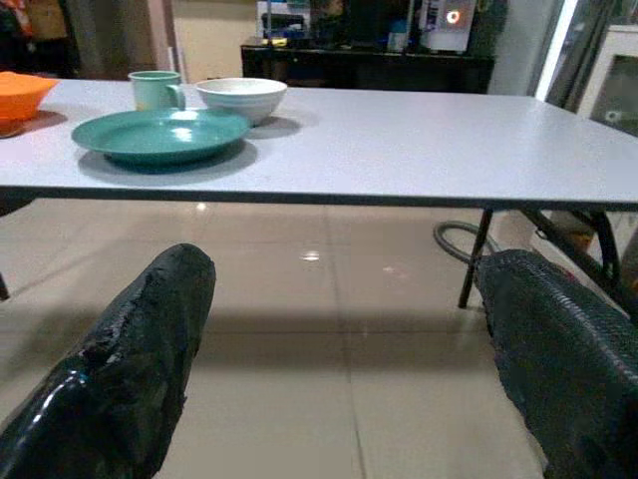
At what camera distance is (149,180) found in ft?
1.500

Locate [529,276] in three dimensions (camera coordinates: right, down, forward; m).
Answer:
(0.042, 0.008, 0.080)

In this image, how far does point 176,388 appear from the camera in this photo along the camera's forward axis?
76 mm

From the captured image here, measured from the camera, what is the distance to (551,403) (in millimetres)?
72

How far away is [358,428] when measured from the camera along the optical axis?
919 millimetres

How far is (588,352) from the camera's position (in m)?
0.063

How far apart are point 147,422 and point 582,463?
7.1 cm

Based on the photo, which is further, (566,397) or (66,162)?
(66,162)

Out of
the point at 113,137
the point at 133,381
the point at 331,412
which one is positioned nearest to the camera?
the point at 133,381

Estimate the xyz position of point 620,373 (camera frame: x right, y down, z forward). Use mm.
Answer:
(44, 20, 58)

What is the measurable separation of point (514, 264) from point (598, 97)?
1532 mm

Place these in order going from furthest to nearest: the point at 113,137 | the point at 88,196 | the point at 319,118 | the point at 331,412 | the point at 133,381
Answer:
the point at 331,412 → the point at 319,118 → the point at 113,137 → the point at 88,196 → the point at 133,381

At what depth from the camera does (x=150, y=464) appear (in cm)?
6.8

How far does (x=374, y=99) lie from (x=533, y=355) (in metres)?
0.876

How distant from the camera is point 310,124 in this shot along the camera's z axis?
685mm

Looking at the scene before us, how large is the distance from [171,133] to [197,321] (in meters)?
0.565

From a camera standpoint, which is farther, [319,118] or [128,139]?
[319,118]

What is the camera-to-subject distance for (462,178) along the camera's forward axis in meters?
0.502

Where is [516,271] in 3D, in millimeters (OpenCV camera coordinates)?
(41, 8, 84)

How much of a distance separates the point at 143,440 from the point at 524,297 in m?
0.073

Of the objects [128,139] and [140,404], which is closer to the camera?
[140,404]

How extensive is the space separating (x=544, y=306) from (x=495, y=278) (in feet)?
0.056

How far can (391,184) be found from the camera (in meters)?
0.474
